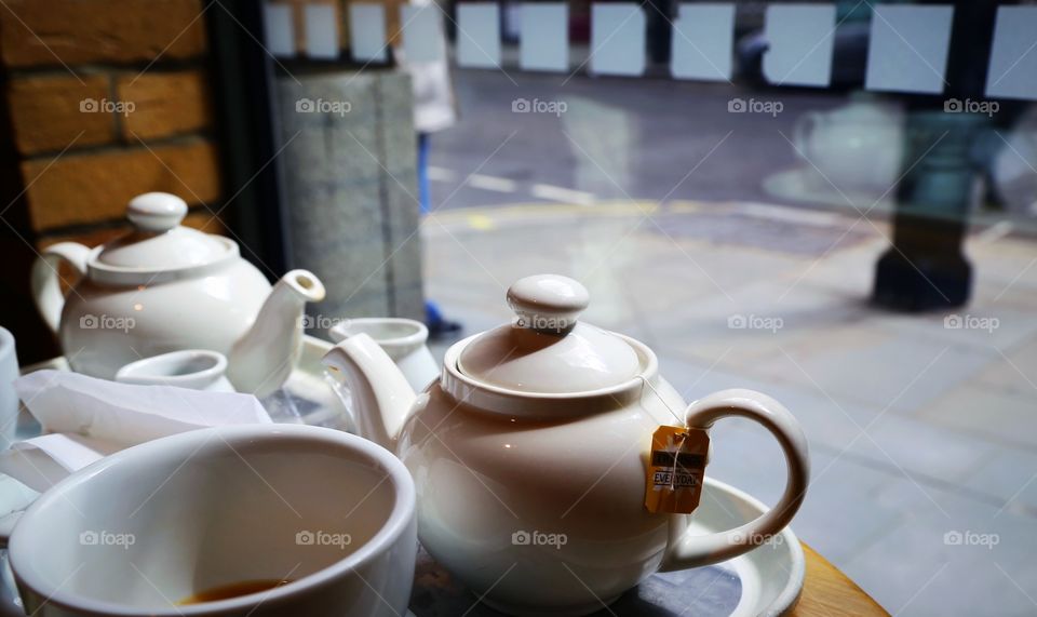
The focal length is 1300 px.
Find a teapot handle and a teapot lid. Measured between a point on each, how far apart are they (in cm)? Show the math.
Teapot handle: at (769, 519), depth: about 55.5 cm
Teapot lid: at (549, 344), depth: about 56.0 cm
Offset in the image plane: about 12.0 cm
Depth offset = 56.0 - 55.5 = 0.5 cm
Straight-line distance = sqrt(offset in the image plane^2 + depth offset^2) = sqrt(12.0^2 + 0.5^2) = 12.0 cm
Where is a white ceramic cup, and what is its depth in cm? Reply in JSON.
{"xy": [179, 371], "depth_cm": 70.5}
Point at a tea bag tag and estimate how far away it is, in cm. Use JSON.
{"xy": [676, 469], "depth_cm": 54.6}
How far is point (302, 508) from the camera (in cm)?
55.4
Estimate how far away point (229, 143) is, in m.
1.028
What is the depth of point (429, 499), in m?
0.561
